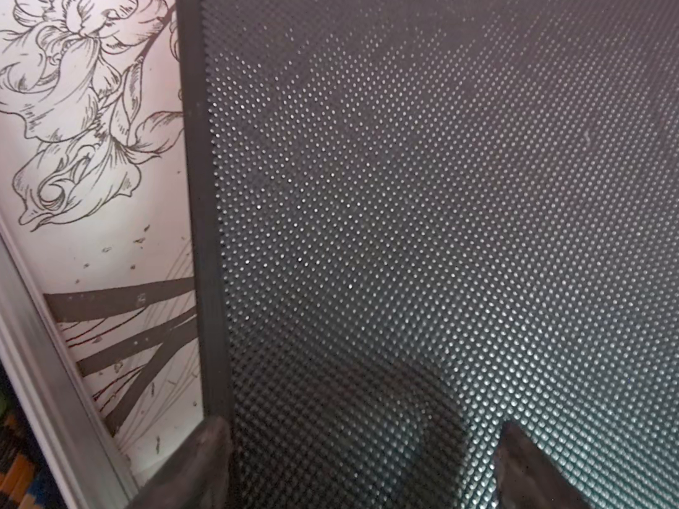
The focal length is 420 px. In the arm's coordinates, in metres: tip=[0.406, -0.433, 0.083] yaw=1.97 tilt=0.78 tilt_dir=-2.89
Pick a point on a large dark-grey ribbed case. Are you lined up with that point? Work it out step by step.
Large dark-grey ribbed case: pixel (582, 157)
Where the gripper would land if it went straight down: (362, 439)
Error right in the image ≈ 0.068 m
Error up in the image ≈ 0.070 m
Image right, in the arm's axes = (cos(yaw), sin(yaw)) = (cos(1.97), sin(1.97)) = (-0.389, 0.921)
Image up, in the arm's axes = (-sin(yaw), cos(yaw)) = (-0.921, -0.389)
Move = error right × image right + error up × image up = 0.068 × (-0.389, 0.921) + 0.070 × (-0.921, -0.389) = (-0.091, 0.035) m
Goal = tip + move = (0.406, -0.433) + (-0.091, 0.035) = (0.315, -0.398) m
Distance to move = √((-0.091)² + 0.035²) = 0.097 m
Lined up (within 0.02 m)? 0.097 ≥ 0.02, so no
